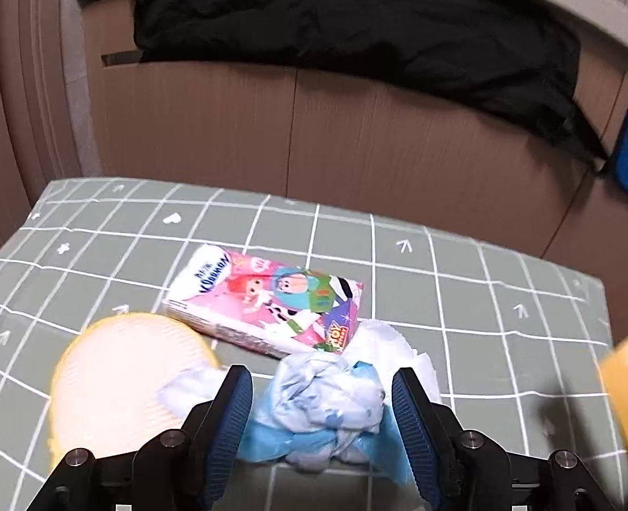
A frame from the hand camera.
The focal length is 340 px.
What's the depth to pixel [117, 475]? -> 60 millimeters
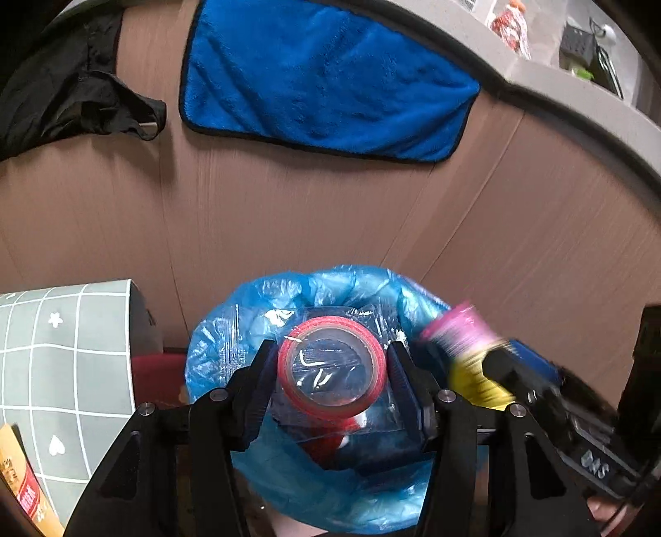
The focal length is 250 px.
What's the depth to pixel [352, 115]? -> 238 millimeters
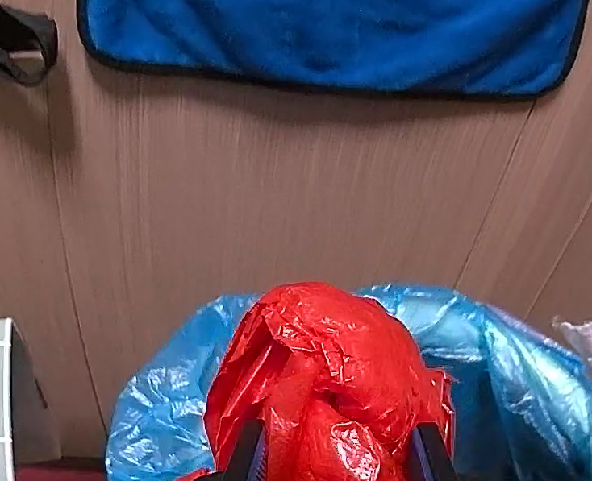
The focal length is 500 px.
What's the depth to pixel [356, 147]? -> 362 millimeters
